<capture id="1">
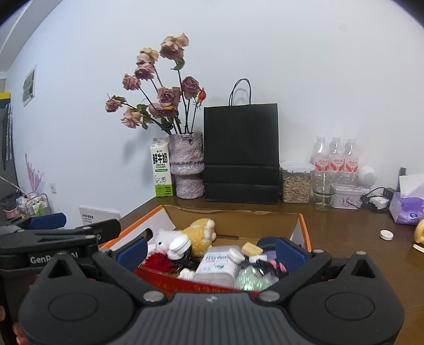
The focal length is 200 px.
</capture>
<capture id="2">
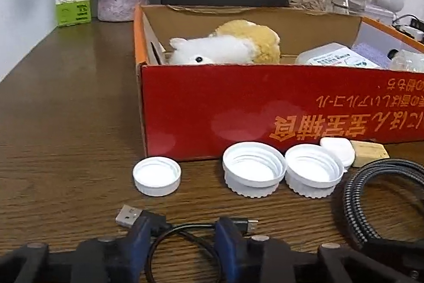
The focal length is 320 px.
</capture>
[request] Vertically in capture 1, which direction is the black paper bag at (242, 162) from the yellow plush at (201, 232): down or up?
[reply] up
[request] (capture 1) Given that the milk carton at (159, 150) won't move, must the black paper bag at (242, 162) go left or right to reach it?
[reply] left
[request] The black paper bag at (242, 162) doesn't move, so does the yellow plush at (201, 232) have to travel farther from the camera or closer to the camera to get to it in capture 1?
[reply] farther
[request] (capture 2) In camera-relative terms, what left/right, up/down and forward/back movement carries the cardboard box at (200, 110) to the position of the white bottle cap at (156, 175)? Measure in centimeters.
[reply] 2.7 cm left; 4.0 cm down; 0.3 cm forward
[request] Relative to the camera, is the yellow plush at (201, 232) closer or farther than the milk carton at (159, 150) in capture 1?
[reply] closer
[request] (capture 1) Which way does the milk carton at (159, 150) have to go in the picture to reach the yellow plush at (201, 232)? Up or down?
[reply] down
